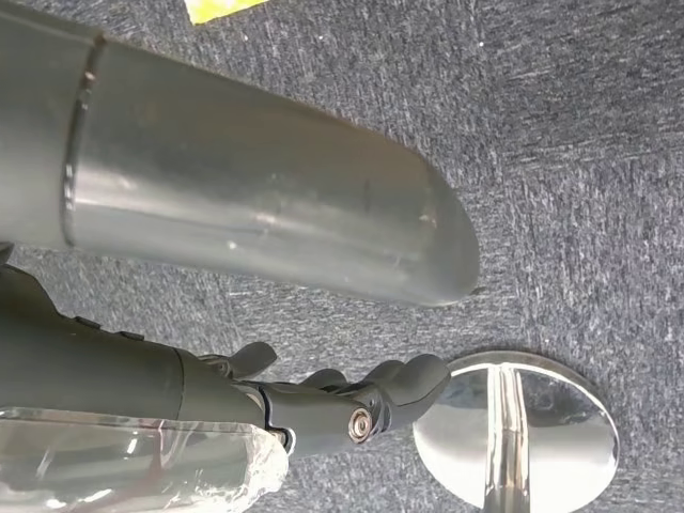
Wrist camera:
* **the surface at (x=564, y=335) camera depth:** 0.68 metres.
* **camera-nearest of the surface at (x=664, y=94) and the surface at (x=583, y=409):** The surface at (x=664, y=94).
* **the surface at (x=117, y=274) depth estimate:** 0.89 metres.
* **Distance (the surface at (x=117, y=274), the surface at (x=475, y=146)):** 0.70 metres.
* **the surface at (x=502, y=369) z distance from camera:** 0.70 metres.
